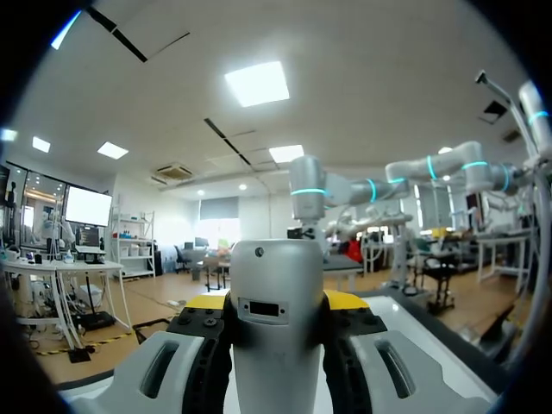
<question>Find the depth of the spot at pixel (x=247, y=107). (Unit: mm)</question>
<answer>2025</answer>
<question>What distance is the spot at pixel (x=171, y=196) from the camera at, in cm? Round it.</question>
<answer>511</answer>
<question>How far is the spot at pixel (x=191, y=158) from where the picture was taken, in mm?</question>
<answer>3220</answer>
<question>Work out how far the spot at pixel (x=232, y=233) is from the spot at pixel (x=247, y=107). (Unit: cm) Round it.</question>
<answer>406</answer>
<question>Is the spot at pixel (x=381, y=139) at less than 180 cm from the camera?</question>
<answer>no</answer>
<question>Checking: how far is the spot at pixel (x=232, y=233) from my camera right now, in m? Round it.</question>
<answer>5.42</answer>
